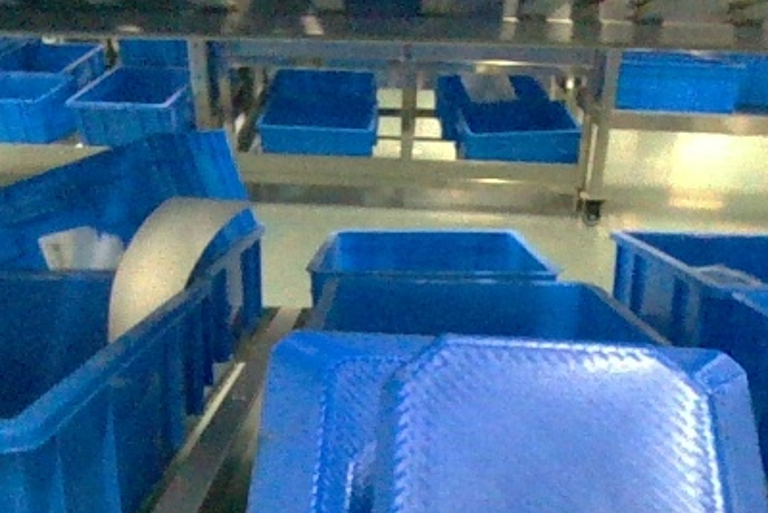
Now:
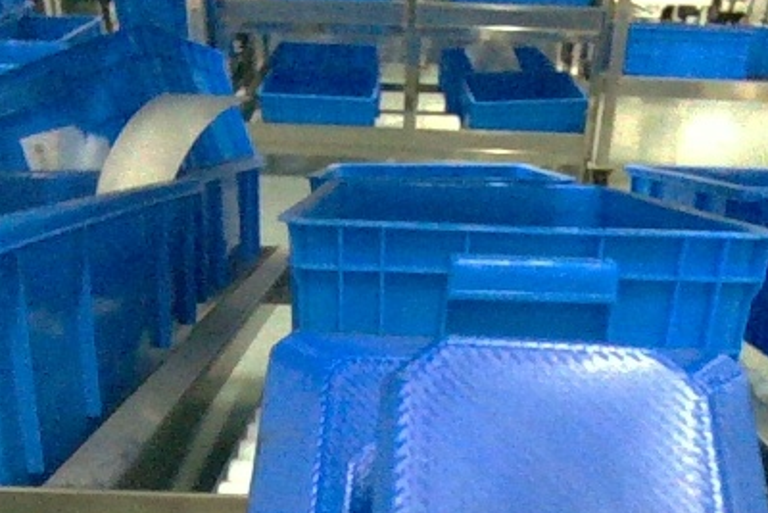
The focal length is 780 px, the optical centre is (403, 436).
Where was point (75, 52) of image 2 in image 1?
[90, 160]
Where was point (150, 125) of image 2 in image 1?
[162, 235]
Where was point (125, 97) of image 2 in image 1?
[137, 199]
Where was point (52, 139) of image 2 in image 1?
[68, 237]
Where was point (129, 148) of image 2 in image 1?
[142, 257]
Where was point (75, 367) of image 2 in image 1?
[101, 500]
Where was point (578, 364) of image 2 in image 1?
on the gripper
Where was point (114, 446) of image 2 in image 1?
out of view
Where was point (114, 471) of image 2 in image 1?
out of view
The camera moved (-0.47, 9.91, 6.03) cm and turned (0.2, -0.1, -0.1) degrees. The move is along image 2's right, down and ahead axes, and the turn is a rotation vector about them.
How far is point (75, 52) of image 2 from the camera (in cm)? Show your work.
Match in image 1: (90, 160)
Lens distortion: small
Corrected for the turn = (90, 160) rotated by (-0.2, 0.1, 0.1) degrees = (92, 163)
Disparity in y = 163 - 52 = 111 px
Pixels from centre = 163 - 436 = -273 px
Depth = (focal length × move down - pixels from centre × move ahead) / disparity = (780 × 9.91 - (-273) × 6.03) / 111 = (7729.8 - (-1646.19)) / 111 = 9375.99 / 111 = 84.5 cm
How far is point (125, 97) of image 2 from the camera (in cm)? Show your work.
Match in image 1: (137, 199)
Lens distortion: small
Corrected for the turn = (137, 199) rotated by (-0.2, 0.1, 0.1) degrees = (139, 202)
Disparity in y = 202 - 97 = 105 px
Pixels from centre = 202 - 436 = -234 px
Depth = (focal length × move down - pixels from centre × move ahead) / disparity = (780 × 9.91 - (-234) × 6.03) / 105 = (7729.8 - (-1411.02)) / 105 = 9140.82 / 105 = 87.1 cm
